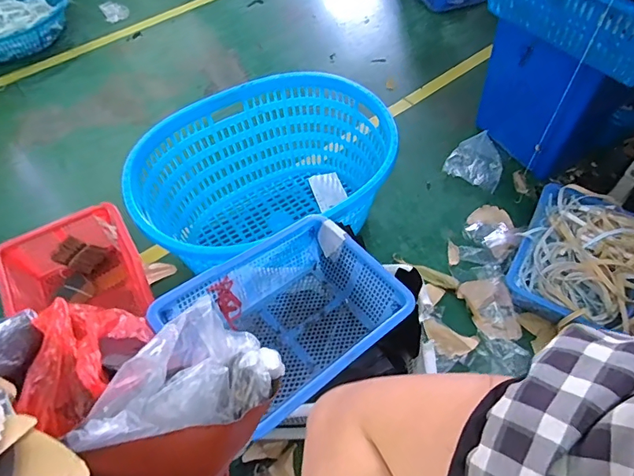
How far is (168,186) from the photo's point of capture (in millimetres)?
1189

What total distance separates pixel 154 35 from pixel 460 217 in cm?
132.6

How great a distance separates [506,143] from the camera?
4.557 feet

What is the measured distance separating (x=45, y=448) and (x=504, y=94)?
4.328 ft

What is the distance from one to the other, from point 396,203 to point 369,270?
0.486m

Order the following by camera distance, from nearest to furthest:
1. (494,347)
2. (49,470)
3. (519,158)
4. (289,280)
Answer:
1. (49,470)
2. (289,280)
3. (494,347)
4. (519,158)

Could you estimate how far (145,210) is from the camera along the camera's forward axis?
1.048 metres

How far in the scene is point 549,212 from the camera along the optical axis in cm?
120.8

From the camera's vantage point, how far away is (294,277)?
98.7 centimetres

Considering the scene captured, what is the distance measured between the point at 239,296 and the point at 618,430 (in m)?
0.808

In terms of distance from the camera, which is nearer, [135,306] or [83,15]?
[135,306]

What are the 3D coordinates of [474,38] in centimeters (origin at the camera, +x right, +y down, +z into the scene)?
(64.4, -81.5, 180.9)

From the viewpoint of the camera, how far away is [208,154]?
1.249 metres

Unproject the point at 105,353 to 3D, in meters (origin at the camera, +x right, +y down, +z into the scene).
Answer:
(-0.287, 0.158, 0.652)

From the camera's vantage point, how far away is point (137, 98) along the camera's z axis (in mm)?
1629

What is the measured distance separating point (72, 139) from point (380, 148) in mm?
982

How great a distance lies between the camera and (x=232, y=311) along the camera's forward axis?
35.69 inches

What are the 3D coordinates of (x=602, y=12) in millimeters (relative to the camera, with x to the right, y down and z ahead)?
(565, -446, 854)

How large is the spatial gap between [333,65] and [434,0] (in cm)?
54.8

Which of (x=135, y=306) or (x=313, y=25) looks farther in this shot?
(x=313, y=25)

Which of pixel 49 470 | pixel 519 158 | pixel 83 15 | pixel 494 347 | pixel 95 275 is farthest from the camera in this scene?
pixel 83 15

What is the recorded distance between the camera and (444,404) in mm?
215

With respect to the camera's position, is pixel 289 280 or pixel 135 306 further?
pixel 135 306
